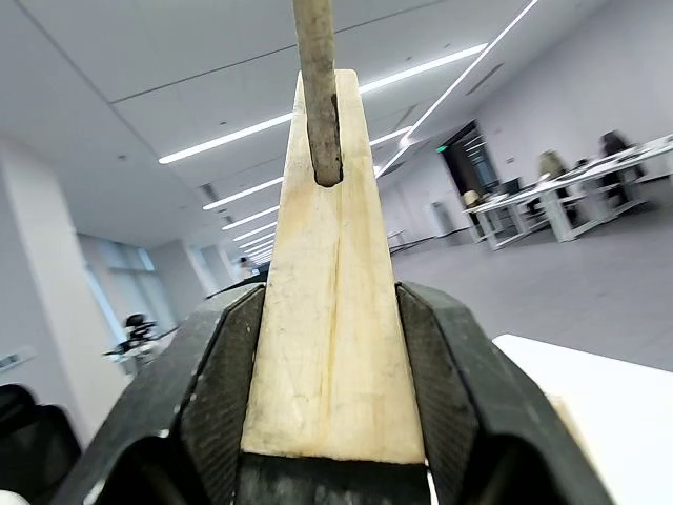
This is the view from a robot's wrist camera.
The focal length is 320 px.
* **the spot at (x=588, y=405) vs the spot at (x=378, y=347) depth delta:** 38 cm.
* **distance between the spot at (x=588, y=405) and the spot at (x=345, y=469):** 57 cm.
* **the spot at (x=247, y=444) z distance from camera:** 7 cm.
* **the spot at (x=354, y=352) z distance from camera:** 8 cm.
